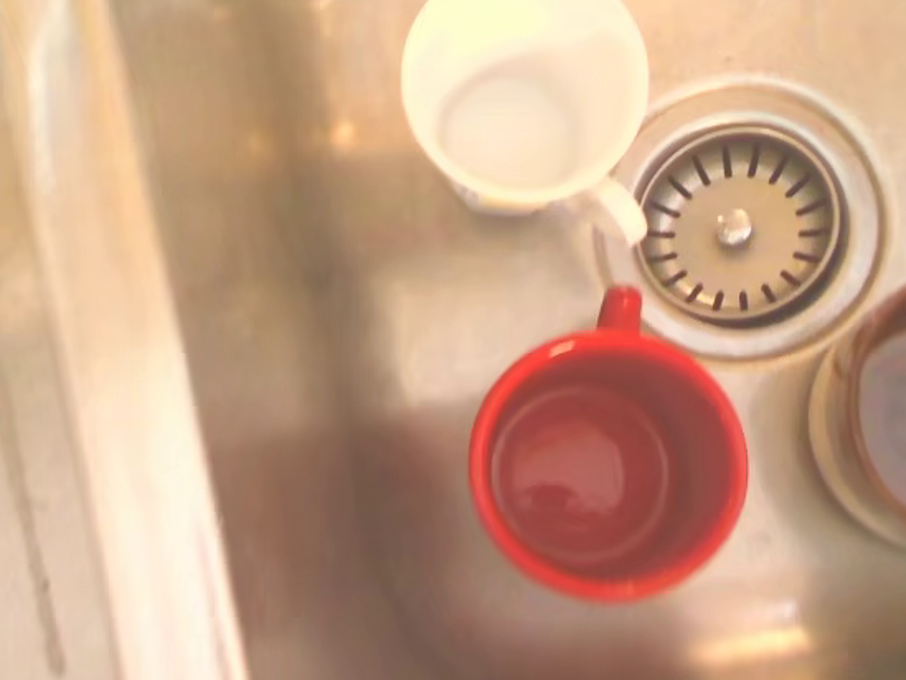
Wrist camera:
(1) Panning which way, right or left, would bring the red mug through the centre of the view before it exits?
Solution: Right.
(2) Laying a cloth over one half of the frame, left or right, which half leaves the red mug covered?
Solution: Right.
